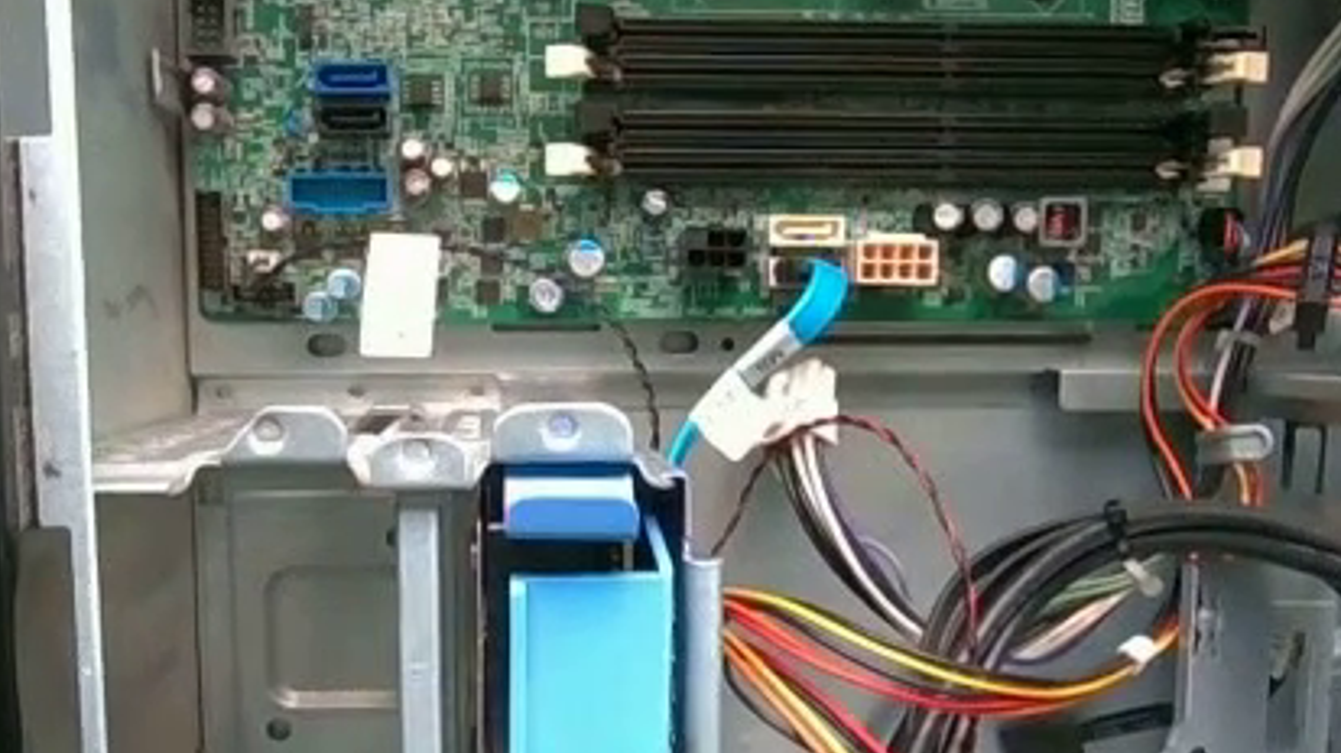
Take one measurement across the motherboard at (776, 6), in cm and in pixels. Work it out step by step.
Real span ≈ 24.1 cm
Edge pixels: (186, 6), (1245, 6)
Span in pixels = 1245 − 186 = 1059 px
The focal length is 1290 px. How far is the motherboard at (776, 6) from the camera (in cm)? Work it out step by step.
Depth = focal length × real span / span in pixels = 1290 × 24.1 / 1059 = 29.4 cm
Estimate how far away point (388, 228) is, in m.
0.29
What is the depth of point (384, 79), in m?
0.28
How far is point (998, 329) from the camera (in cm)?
30.8
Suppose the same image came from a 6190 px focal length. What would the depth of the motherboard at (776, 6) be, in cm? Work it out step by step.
Depth = focal length × real span / span in pixels = 6190 × 24.1 / 1059 = 140.9 cm
